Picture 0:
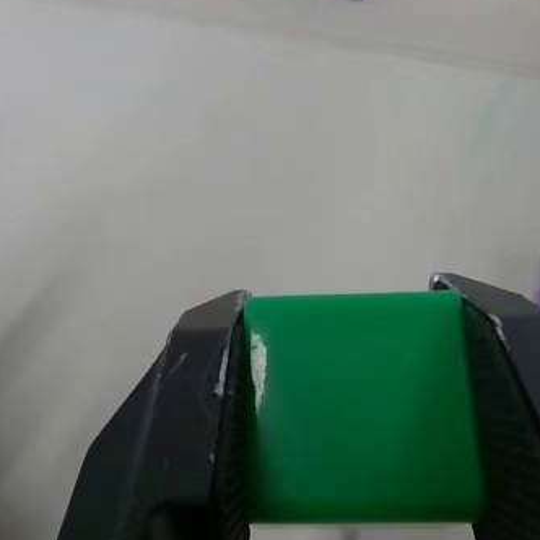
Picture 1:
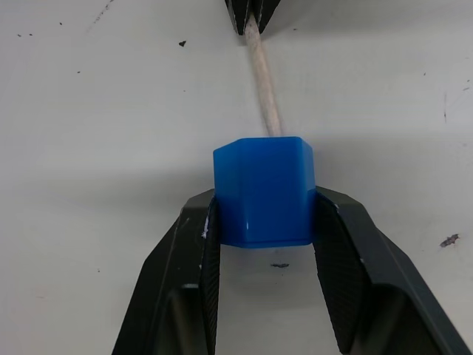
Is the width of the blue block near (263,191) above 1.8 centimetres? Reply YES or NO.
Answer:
YES
